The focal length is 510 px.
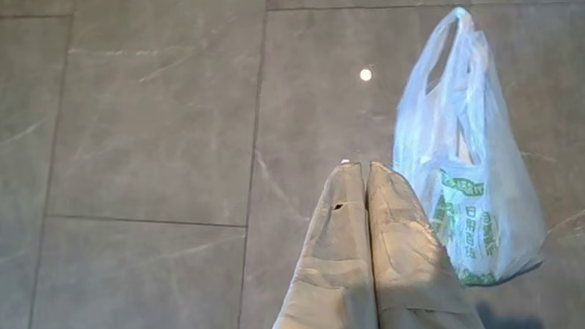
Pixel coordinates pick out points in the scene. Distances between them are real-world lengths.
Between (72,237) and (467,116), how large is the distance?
2.428ft

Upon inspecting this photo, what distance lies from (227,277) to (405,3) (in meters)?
0.585

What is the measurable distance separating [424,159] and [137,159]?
0.545 meters

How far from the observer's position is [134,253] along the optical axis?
920 mm

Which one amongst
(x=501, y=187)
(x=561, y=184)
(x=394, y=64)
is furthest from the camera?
(x=394, y=64)

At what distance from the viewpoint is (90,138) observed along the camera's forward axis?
3.245ft

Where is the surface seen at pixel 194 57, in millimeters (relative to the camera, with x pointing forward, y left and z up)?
(980, 184, 200)

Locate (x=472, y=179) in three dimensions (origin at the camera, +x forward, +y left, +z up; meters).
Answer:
(0.619, -0.223, -0.019)

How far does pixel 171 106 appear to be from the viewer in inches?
38.10

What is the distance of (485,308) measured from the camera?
0.776m

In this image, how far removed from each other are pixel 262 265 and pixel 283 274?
0.041 meters

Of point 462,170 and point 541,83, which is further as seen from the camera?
point 541,83

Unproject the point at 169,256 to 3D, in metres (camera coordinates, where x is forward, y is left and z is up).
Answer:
(0.906, 0.222, -0.167)

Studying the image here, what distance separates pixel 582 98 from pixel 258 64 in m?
0.561

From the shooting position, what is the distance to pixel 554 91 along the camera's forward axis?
833 mm

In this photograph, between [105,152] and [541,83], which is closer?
[541,83]

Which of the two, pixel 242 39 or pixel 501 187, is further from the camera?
pixel 242 39

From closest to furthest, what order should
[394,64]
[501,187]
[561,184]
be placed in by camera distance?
[501,187] → [561,184] → [394,64]

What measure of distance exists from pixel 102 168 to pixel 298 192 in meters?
0.380

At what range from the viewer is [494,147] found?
623mm

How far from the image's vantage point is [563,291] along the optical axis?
2.495 ft

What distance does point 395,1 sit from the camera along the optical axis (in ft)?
3.059

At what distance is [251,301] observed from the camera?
863 millimetres
